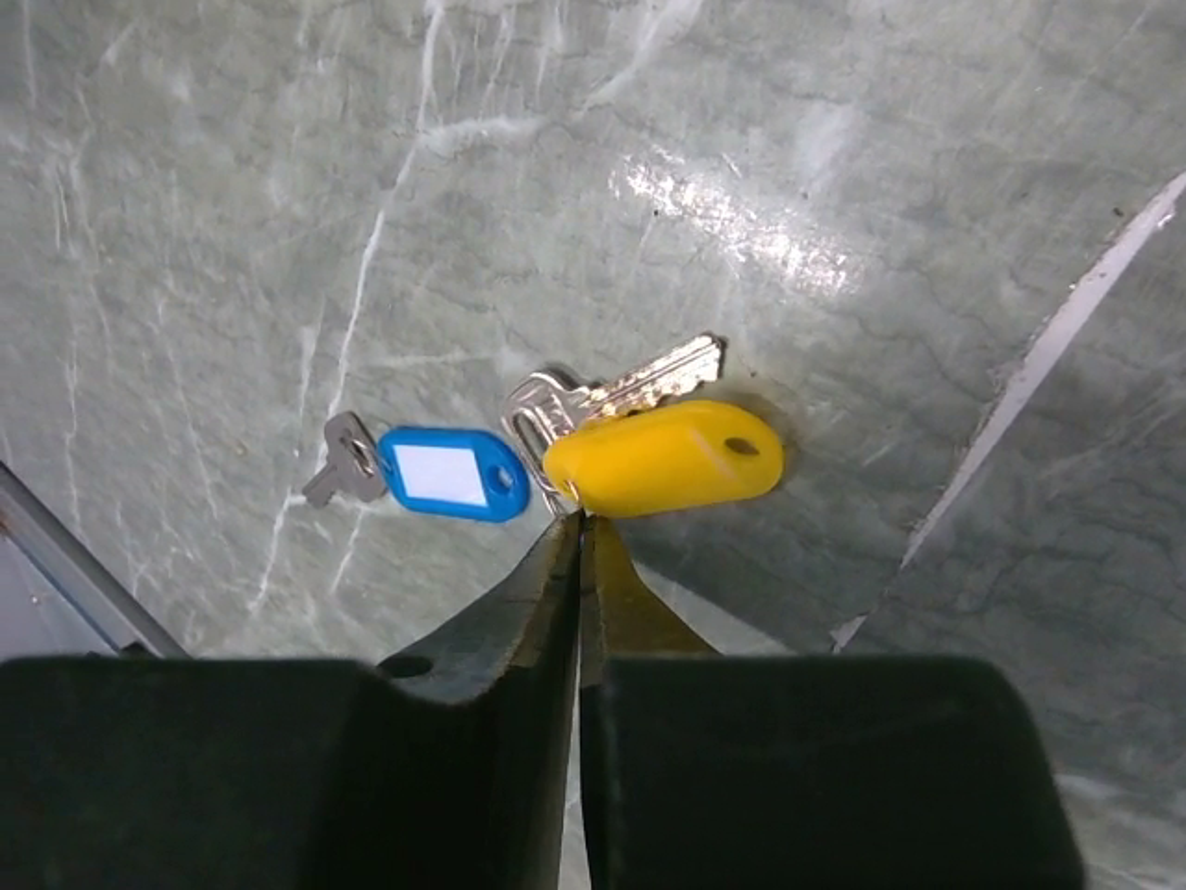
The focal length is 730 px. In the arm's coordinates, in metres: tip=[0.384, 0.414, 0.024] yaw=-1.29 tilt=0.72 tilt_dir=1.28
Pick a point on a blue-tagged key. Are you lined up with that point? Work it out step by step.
Blue-tagged key: at (464, 473)
Where the gripper would land, going straight down: (597, 518)
Error right in the picture ≈ -0.035 m
Error up in the picture ≈ 0.001 m
Picture right, in the arm's axes = (cos(yaw), sin(yaw)) = (cos(-1.29), sin(-1.29)) = (0.277, -0.961)
Picture up, in the arm's axes = (-sin(yaw), cos(yaw)) = (0.961, 0.277)
Move = error right × picture right + error up × picture up = -0.035 × (0.277, -0.961) + 0.001 × (0.961, 0.277) = (-0.009, 0.034) m
New position = tip + move = (0.384, 0.414) + (-0.009, 0.034) = (0.375, 0.448) m
Length of the move = √((-0.009)² + 0.034²) = 0.035 m
Lined up (within 0.02 m)? 0.035 ≥ 0.02, so no
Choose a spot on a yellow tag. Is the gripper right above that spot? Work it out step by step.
Yellow tag: at (701, 453)
Where the gripper would land, going straight down: (597, 518)
Error right in the picture ≈ 0.028 m
Error up in the picture ≈ 0.029 m
Picture right, in the arm's axes = (cos(yaw), sin(yaw)) = (cos(-1.29), sin(-1.29)) = (0.277, -0.961)
Picture up, in the arm's axes = (-sin(yaw), cos(yaw)) = (0.961, 0.277)
Move = error right × picture right + error up × picture up = 0.028 × (0.277, -0.961) + 0.029 × (0.961, 0.277) = (0.036, -0.019) m
New position = tip + move = (0.384, 0.414) + (0.036, -0.019) = (0.420, 0.395) m
Length of the move = √(0.036² + (-0.019)²) = 0.041 m
Lined up (within 0.02 m)? 0.041 ≥ 0.02, so no
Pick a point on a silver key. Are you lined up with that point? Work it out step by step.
Silver key: at (353, 462)
Where the gripper would land, going straight down: (597, 518)
Error right in the picture ≈ -0.081 m
Error up in the picture ≈ -0.013 m, after correcting for the viewing angle (in raw pixels, the point is above the landing spot)
Picture right, in the arm's axes = (cos(yaw), sin(yaw)) = (cos(-1.29), sin(-1.29)) = (0.277, -0.961)
Picture up, in the arm's axes = (-sin(yaw), cos(yaw)) = (0.961, 0.277)
Move = error right × picture right + error up × picture up = -0.081 × (0.277, -0.961) + (-0.013) × (0.961, 0.277) = (-0.035, 0.074) m
New position = tip + move = (0.384, 0.414) + (-0.035, 0.074) = (0.349, 0.488) m
Length of the move = √((-0.035)² + 0.074²) = 0.082 m
Lined up (within 0.02 m)? 0.082 ≥ 0.02, so no
